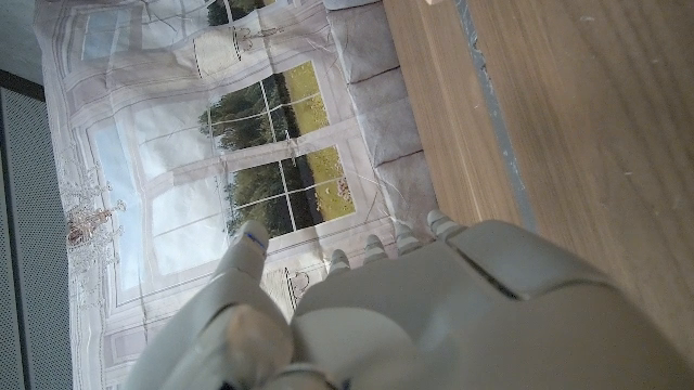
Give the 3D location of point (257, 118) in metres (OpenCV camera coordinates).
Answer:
(-0.191, -0.172, 0.547)

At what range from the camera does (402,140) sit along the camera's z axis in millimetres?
517

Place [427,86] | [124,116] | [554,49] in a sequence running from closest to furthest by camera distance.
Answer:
[554,49] < [427,86] < [124,116]

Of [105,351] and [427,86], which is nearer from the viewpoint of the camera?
[427,86]

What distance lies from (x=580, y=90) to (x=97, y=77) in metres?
0.89

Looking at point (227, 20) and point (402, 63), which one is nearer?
point (402, 63)

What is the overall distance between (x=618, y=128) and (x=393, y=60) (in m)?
0.48

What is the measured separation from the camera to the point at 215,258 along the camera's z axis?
0.47 m

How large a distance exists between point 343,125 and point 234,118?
246 mm

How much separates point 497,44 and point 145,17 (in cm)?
86.8

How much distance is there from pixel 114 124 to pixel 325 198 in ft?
1.71

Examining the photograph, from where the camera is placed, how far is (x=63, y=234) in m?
0.60

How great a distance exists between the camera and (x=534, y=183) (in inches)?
8.27

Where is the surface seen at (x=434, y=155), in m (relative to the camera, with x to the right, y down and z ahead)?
(0.172, -0.078, 0.448)

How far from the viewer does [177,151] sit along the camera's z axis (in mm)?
517

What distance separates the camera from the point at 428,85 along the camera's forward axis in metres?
0.39

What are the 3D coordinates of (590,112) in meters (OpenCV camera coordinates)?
(0.152, -0.050, 0.147)

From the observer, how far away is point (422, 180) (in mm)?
506

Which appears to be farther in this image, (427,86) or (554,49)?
(427,86)

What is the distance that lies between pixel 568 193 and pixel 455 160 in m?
0.19

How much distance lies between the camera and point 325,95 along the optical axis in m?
0.55

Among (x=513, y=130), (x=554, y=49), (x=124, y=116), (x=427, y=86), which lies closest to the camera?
(x=554, y=49)

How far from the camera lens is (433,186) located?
0.50m
